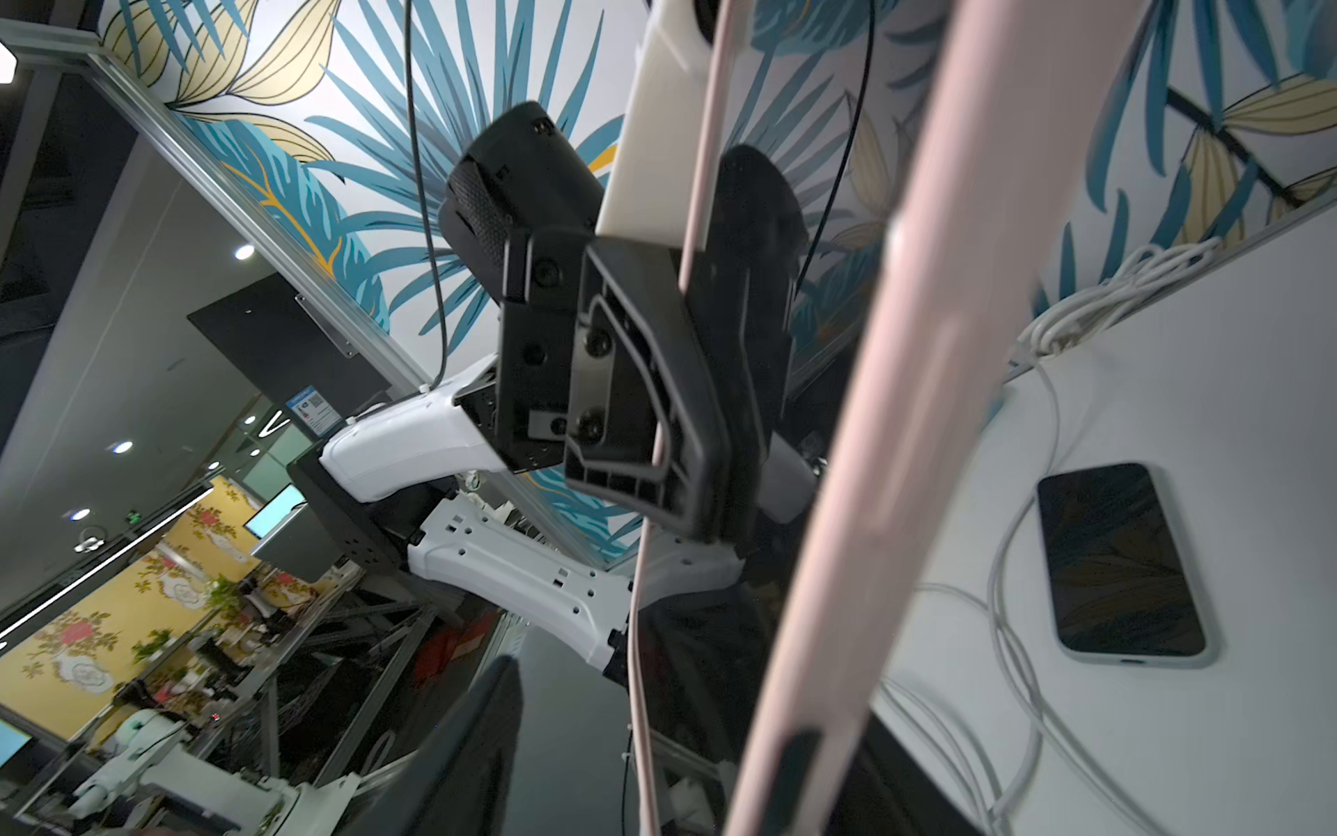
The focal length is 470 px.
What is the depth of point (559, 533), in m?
0.794
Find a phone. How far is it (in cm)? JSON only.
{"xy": [1121, 587], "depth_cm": 31.8}
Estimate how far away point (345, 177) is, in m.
0.585
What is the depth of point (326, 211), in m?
0.609
